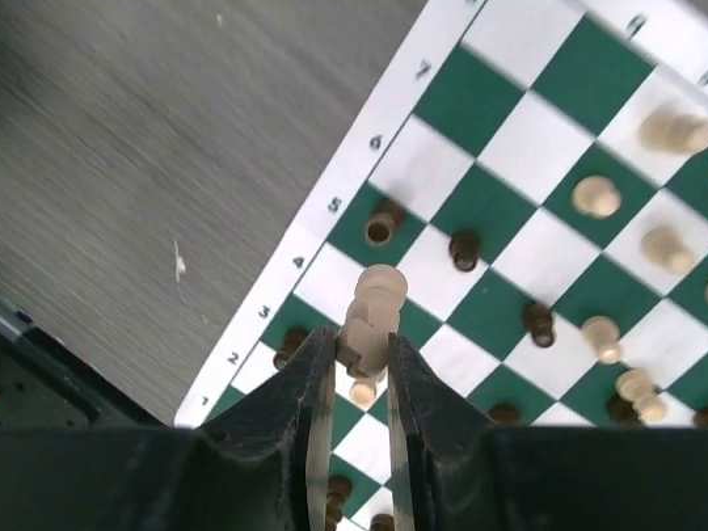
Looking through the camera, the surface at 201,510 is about 0.036 m away.
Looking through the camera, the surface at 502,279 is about 0.250 m away.
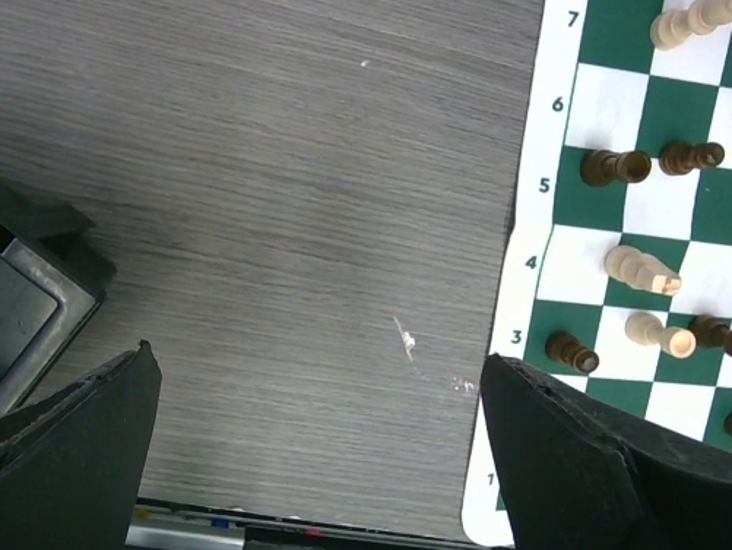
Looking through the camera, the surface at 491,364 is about 0.143 m away.
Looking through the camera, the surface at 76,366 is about 0.248 m away.
